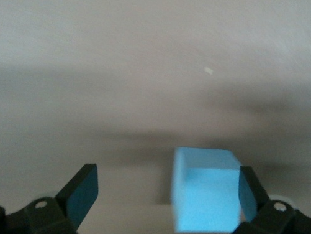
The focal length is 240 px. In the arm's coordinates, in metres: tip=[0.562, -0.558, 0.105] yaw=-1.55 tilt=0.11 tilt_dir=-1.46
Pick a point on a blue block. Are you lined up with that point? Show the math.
Blue block: at (205, 188)
Spot straight below the gripper: (164, 138)
Offset right in the image ≈ 0.034 m
Offset up in the image ≈ -0.030 m
Image right, in the arm's axes = (cos(yaw), sin(yaw)) = (cos(-1.55), sin(-1.55)) = (0.021, -1.000)
Image up, in the arm's axes = (-sin(yaw), cos(yaw)) = (1.000, 0.021)
Move = offset right · image right + offset up · image up = 0.034 · (0.021, -1.000) + (-0.030) · (1.000, 0.021) = (-0.029, -0.035) m
Goal = tip + move = (0.562, -0.558) + (-0.029, -0.035) = (0.533, -0.593) m
Length of the move = √((-0.029)² + (-0.035)²) = 0.045 m
Lined up (within 0.02 m)? 0.045 ≥ 0.02, so no
